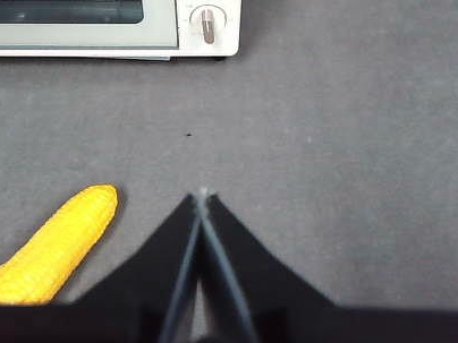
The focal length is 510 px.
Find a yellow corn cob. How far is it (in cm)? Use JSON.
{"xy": [54, 248], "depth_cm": 39.5}
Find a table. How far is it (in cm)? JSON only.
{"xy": [344, 121], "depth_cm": 53.1}
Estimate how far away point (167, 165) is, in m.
0.495
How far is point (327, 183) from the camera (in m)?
0.482
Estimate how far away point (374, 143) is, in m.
0.514
